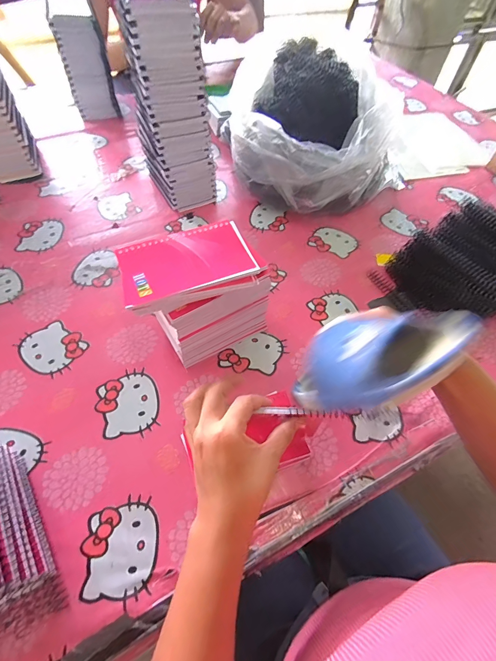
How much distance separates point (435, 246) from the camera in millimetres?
507

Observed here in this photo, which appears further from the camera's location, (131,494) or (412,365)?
(131,494)

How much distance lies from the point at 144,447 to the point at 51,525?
11.1 centimetres

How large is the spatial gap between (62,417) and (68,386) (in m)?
0.042

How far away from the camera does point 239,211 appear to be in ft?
2.082

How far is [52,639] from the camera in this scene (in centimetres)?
28.6

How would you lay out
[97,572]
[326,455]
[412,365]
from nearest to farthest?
1. [412,365]
2. [97,572]
3. [326,455]

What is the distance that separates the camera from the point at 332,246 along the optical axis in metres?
0.586

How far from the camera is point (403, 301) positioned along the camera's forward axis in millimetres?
511

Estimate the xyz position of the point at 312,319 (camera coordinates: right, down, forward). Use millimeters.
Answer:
(98, -17, 496)

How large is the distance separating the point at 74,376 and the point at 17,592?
23.1 centimetres

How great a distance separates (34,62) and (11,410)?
1.629 meters

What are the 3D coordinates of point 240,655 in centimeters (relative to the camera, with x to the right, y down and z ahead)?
(-0.9, 38.8, 39.2)

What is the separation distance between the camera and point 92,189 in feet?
2.144

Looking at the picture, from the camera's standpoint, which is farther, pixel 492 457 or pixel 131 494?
pixel 131 494

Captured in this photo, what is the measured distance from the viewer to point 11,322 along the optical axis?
0.469m

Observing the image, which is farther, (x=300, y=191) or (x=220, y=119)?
(x=220, y=119)

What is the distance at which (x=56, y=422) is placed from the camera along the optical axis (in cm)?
39.5

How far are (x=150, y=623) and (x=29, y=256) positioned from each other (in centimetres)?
53.6

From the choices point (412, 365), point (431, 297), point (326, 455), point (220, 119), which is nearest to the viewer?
point (412, 365)

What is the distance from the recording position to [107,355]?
1.463 feet

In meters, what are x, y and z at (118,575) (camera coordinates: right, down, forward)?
(-0.123, 0.234, 0.313)

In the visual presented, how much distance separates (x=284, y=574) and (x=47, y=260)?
1.983 ft
